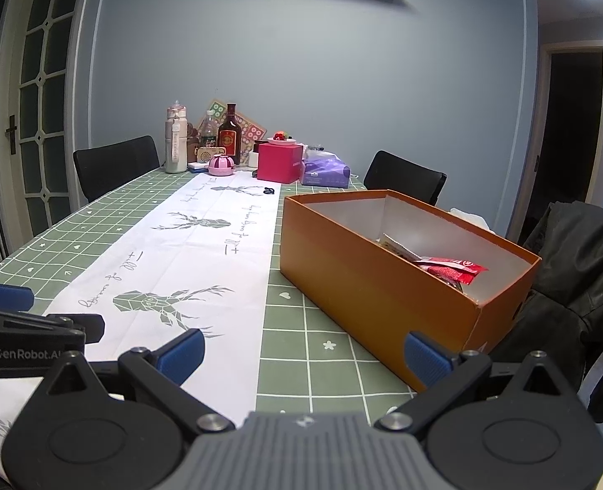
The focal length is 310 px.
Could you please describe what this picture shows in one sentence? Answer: A robotic gripper with blue-padded fingers faces a table with a green checked cloth, a white printed runner, an open box and various bottles and containers, with black chairs around it.
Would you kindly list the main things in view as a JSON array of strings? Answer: ["gripper", "table", "tablecloth", "table runner", "open box", "red packet", "bottles", "pink box", "purple package", "chairs", "door", "dark jacket or cloth"]
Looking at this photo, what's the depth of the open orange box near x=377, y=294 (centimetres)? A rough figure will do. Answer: 30 centimetres
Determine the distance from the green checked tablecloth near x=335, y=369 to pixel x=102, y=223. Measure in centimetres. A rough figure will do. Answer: 57 centimetres
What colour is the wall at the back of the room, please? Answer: Light greyish blue
